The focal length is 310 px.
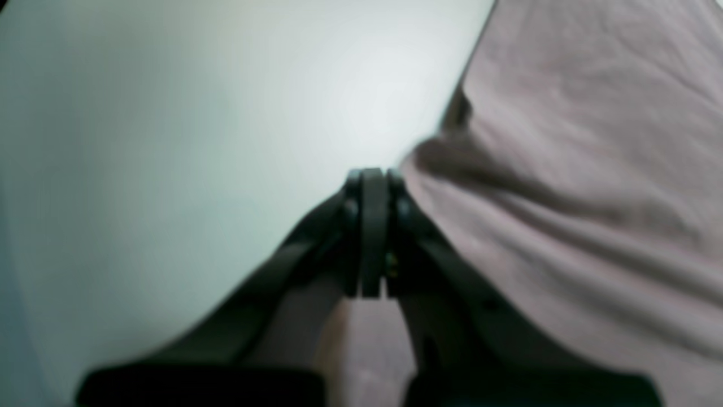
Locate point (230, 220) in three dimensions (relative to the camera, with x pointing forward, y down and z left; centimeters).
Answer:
(15.1, 0.7, 6.8)

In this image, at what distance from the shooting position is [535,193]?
175 mm

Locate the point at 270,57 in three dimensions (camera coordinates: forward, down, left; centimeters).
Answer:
(15.6, -7.6, 5.0)

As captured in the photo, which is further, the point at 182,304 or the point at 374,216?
the point at 182,304

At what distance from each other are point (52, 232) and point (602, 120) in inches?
11.63

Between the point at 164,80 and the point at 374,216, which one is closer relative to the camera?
the point at 374,216

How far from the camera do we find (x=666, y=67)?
0.615 ft

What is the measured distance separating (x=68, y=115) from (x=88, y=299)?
0.09 m

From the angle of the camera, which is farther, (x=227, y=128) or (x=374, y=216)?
(x=227, y=128)

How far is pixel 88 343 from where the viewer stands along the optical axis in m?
0.14

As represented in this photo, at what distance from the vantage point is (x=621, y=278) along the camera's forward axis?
186mm

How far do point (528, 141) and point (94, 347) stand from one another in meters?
0.24

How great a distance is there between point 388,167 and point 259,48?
0.293 feet

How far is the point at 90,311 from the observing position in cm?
14.3

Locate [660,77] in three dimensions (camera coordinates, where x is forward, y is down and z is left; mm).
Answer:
(187, -80, -181)

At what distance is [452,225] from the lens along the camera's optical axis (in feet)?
0.56

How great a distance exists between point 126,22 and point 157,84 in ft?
0.11

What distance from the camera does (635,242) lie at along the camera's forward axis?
0.18 meters

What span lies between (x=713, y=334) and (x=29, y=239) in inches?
15.71

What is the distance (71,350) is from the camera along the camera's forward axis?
141mm

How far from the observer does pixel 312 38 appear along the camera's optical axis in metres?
0.16
